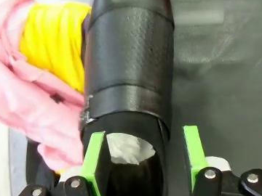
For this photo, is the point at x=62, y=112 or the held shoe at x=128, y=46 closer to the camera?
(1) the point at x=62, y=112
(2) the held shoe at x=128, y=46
2
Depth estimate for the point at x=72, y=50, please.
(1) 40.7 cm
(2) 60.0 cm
2
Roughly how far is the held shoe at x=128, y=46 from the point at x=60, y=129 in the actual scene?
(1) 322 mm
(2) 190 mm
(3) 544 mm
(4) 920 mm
3
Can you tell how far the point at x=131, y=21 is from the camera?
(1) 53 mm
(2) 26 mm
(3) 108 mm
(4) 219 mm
4
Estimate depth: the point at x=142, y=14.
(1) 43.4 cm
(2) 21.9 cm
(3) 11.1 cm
2
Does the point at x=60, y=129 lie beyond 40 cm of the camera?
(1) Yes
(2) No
1
